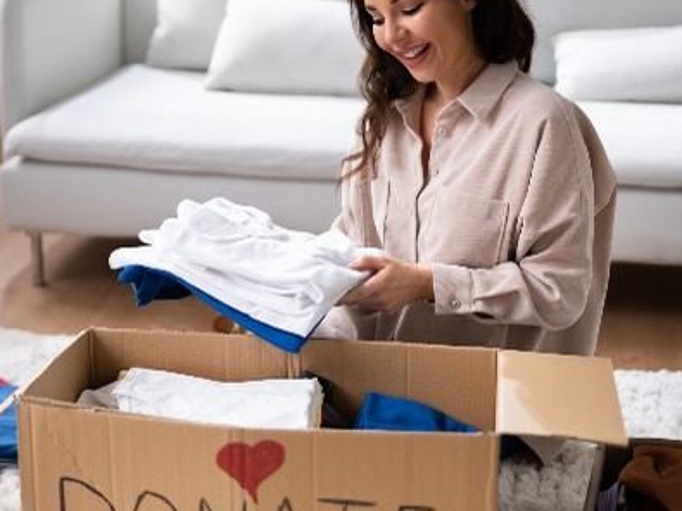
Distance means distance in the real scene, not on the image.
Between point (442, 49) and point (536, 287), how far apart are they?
1.10 ft

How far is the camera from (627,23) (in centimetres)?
336

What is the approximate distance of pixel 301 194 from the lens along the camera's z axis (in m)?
2.91

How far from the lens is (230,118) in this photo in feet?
9.77

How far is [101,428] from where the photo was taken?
1.57 m

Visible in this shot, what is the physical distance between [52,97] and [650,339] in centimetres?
144

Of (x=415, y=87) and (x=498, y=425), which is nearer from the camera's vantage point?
(x=498, y=425)

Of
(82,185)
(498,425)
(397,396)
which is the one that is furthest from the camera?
(82,185)

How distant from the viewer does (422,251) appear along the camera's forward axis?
193 centimetres

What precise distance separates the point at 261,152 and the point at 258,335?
3.91ft

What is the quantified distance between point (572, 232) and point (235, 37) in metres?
1.64

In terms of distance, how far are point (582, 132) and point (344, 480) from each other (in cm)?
63

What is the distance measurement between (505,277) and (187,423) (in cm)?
49

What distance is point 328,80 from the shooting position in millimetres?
3231

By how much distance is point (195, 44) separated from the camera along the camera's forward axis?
3.46m

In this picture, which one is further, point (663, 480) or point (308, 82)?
point (308, 82)

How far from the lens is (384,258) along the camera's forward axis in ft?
5.83

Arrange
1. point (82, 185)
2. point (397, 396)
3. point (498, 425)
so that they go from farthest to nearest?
point (82, 185)
point (397, 396)
point (498, 425)

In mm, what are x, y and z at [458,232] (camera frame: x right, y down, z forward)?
(158, -31, 1863)

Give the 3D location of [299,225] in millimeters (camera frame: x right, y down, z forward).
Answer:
(-88, -64, 2937)

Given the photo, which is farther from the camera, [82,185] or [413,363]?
[82,185]

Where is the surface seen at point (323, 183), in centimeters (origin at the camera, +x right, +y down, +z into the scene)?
(-4, -15, 290)

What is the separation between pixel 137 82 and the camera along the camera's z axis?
335cm
